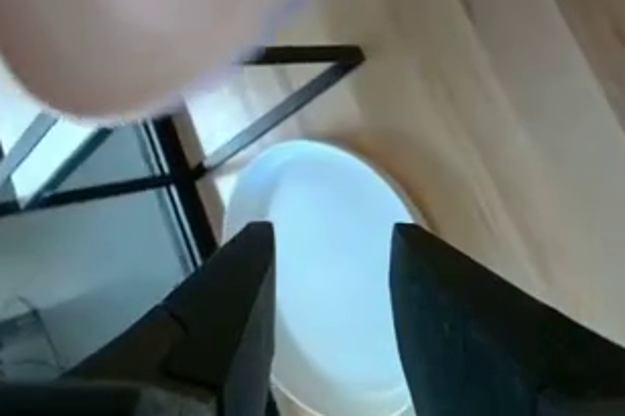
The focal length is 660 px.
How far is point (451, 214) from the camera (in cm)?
37.2
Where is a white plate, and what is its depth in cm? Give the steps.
Location: (309, 187)
Endpoints: (312, 411), (323, 145)
Span in the image = √((323 - 312)² + (411 - 145)²) = 266 px
Real span ≈ 18.6 cm
Distance = focal length × real span / span in the image = 660 × 18.6 / 266 = 46.2 cm
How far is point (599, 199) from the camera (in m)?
0.312
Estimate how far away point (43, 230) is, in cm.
287.3
